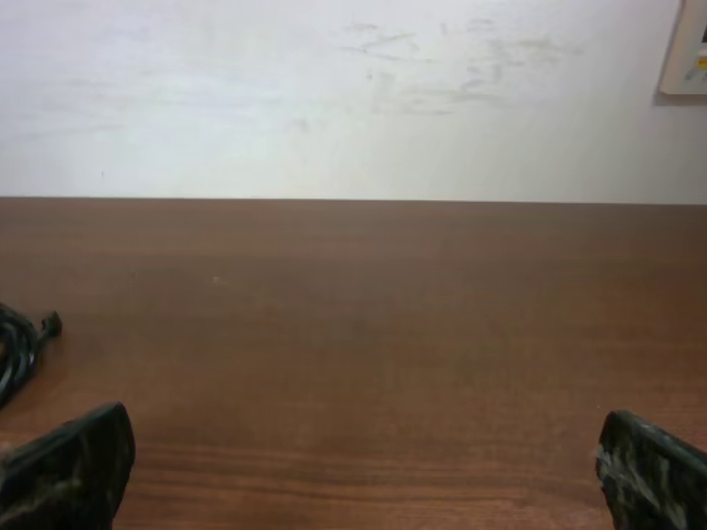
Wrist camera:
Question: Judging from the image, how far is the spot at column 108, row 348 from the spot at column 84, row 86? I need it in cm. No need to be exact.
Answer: The distance of the spot at column 108, row 348 from the spot at column 84, row 86 is about 36 cm.

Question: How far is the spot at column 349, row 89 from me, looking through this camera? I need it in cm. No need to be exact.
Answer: The spot at column 349, row 89 lies at roughly 56 cm from the camera.

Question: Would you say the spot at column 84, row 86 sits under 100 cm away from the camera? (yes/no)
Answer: Yes.

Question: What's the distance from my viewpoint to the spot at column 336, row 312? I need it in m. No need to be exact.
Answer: The z-distance from the camera to the spot at column 336, row 312 is 0.42 m.

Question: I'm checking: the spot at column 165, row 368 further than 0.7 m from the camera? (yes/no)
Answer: No.

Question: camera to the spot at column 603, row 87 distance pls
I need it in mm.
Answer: The distance from the camera to the spot at column 603, row 87 is 539 mm.

